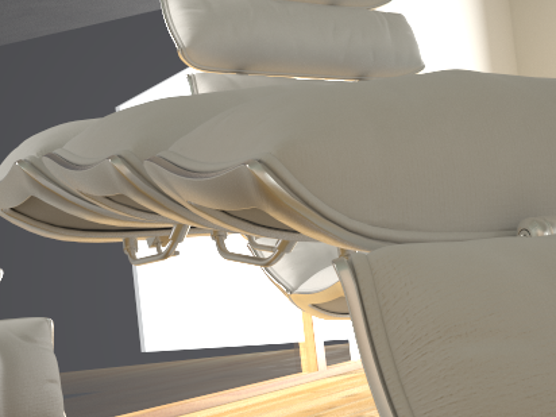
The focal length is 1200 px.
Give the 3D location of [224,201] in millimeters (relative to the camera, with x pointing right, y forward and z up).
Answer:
(-24, 551, 3)

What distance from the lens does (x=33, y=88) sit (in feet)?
10.5

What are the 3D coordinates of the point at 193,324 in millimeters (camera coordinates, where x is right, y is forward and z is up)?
(-261, 3761, -363)

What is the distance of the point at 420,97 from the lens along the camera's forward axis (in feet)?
1.87

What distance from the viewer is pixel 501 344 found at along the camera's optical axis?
42 cm

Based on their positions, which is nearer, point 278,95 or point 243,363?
point 278,95

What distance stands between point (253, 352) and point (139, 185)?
347 centimetres

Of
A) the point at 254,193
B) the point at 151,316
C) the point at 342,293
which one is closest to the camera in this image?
the point at 254,193

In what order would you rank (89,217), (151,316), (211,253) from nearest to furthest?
(89,217)
(151,316)
(211,253)

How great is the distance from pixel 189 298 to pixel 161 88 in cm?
66

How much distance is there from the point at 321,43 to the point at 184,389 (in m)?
1.80

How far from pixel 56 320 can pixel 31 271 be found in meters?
0.15

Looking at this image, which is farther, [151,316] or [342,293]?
[151,316]

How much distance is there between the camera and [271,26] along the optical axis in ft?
6.65

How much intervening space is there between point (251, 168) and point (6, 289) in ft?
8.46

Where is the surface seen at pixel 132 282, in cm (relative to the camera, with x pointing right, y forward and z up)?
(-42, 349, -21)

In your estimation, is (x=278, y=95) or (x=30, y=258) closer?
(x=278, y=95)

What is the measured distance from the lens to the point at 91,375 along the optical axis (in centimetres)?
325

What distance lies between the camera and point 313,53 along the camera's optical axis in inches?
82.5

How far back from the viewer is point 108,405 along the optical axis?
3.30 metres

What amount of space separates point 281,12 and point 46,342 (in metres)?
1.04

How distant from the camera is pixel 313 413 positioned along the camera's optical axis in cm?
310

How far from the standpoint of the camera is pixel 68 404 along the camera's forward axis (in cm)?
315
